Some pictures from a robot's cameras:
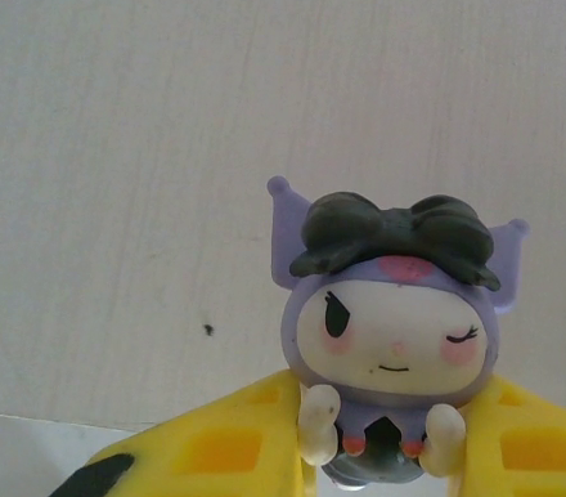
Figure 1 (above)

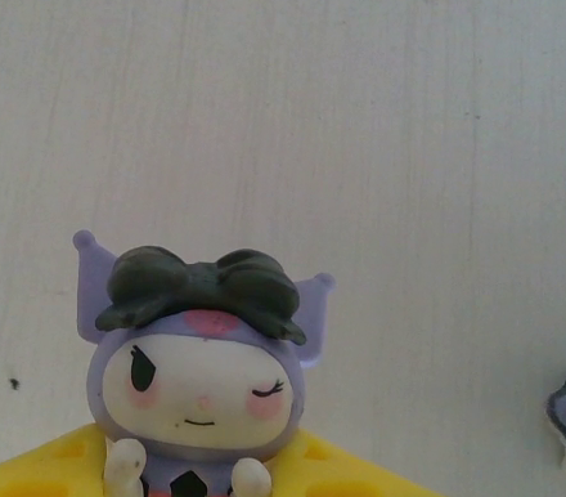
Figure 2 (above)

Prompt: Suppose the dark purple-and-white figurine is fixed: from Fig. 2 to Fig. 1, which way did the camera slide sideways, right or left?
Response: left

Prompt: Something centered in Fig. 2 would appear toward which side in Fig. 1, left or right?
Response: right

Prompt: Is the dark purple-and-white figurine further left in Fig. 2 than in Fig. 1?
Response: yes

